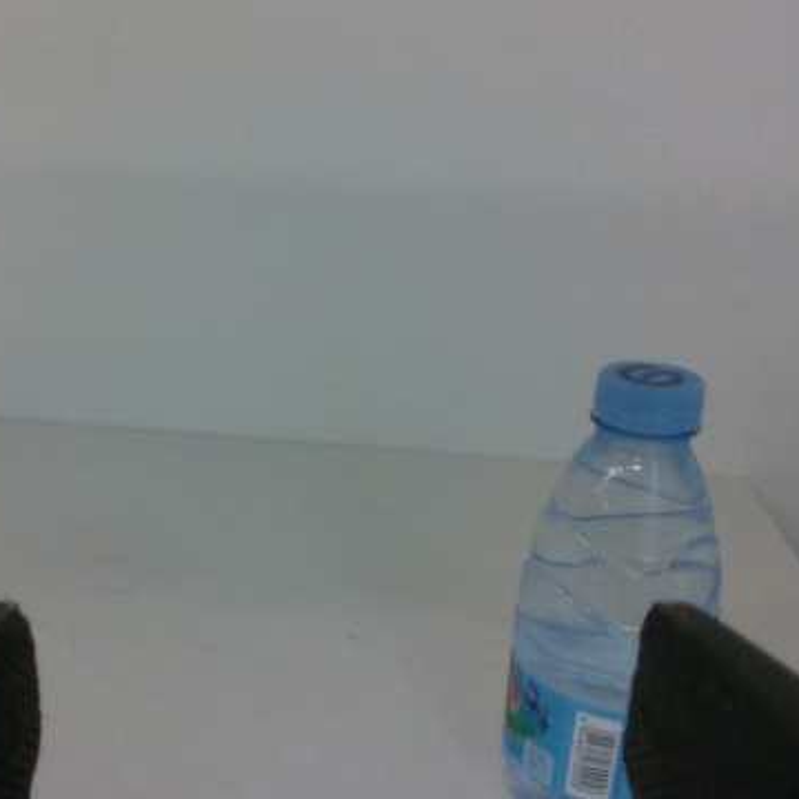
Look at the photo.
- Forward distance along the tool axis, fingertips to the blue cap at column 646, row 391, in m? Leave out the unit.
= 0.184
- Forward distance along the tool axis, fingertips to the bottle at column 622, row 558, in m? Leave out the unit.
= 0.175
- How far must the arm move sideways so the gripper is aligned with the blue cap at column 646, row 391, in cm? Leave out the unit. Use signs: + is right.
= +10.0
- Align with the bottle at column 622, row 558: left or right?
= right
